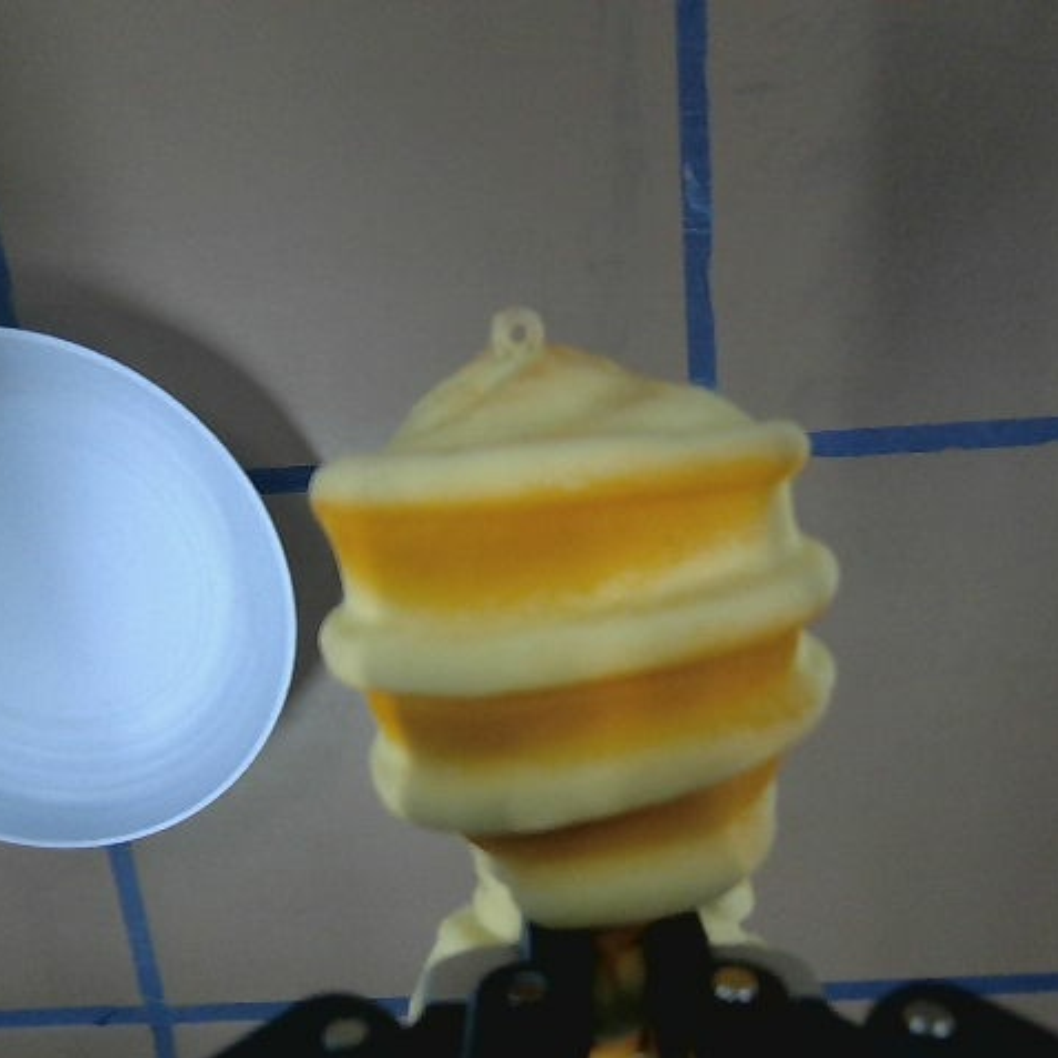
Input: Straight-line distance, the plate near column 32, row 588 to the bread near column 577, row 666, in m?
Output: My estimate is 0.352 metres.
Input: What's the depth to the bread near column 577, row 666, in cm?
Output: Around 9.9 centimetres.
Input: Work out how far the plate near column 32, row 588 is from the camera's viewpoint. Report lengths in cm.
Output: 39.3 centimetres from the camera.
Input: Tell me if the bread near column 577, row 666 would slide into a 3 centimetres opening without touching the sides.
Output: no
